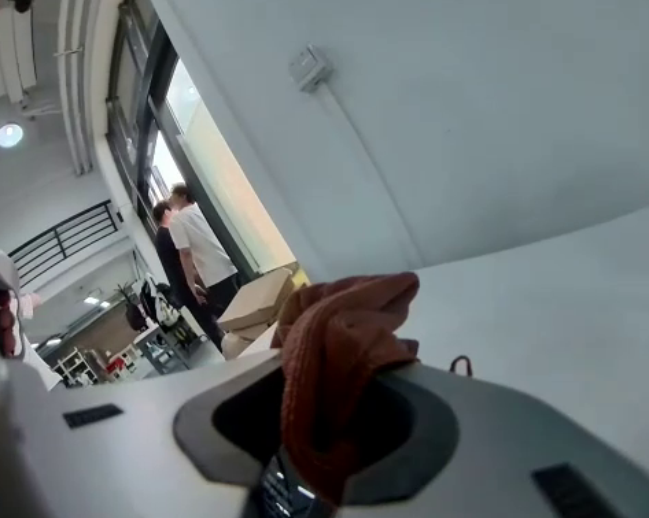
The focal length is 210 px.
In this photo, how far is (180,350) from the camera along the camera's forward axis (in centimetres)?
259.3

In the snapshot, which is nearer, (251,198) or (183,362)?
(251,198)

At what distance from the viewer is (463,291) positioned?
26.0cm

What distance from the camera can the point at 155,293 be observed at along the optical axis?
2.46m

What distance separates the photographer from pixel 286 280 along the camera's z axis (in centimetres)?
62.2

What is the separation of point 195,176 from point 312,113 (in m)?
1.29

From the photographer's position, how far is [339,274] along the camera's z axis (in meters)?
0.62

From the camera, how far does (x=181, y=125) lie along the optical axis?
47.26 inches

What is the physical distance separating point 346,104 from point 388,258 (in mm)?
369

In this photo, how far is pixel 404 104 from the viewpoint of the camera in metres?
0.32

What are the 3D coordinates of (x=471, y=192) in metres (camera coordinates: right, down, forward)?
(0.280, -0.123, 0.339)

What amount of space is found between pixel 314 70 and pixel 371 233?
398 mm

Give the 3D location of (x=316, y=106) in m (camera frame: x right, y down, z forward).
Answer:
(-0.016, -0.347, 0.403)

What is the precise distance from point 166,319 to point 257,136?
9.989 ft

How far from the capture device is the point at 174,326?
2595mm

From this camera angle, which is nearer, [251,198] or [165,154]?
[251,198]

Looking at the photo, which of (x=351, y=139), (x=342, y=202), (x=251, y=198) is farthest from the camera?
(x=251, y=198)

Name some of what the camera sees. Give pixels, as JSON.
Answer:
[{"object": "cloth", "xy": [338, 351]}, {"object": "window", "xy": [214, 145]}]
